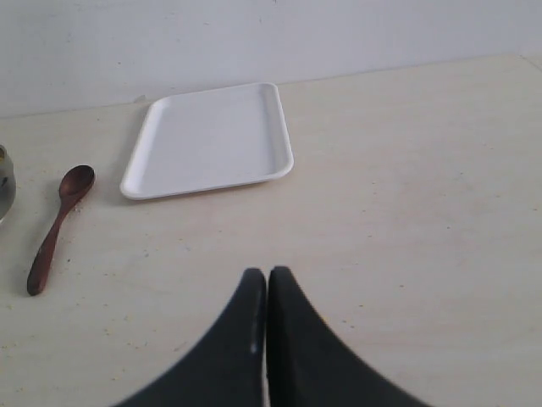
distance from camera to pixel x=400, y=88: 0.60 m.
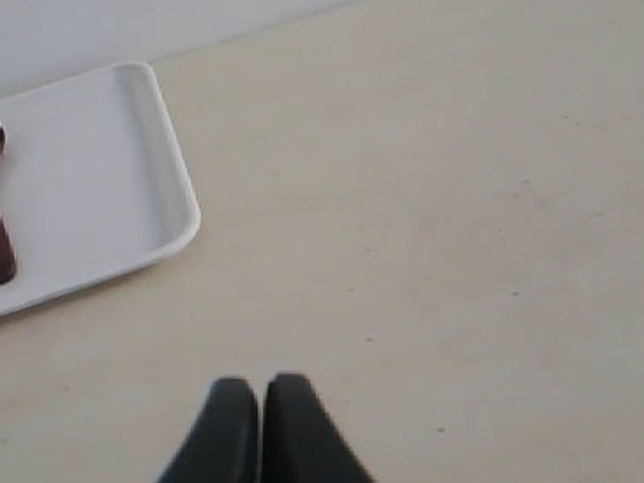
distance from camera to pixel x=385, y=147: 0.51 m.
